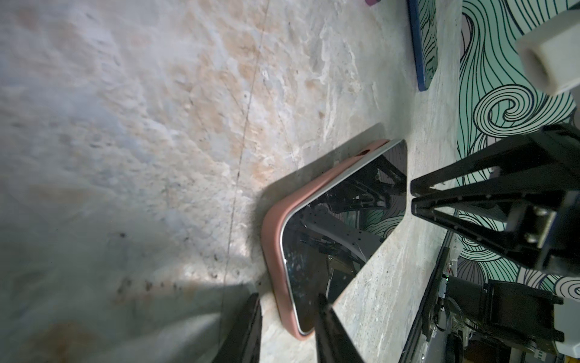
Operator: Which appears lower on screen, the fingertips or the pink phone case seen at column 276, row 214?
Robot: the fingertips
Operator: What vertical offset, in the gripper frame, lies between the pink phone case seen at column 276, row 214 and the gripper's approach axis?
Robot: up: 1.5 inches
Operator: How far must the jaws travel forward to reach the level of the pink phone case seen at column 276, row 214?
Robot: ~0.5 inches
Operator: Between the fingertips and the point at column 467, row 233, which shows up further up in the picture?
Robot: the point at column 467, row 233
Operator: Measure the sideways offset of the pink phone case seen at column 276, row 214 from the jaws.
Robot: left: 0.1 inches
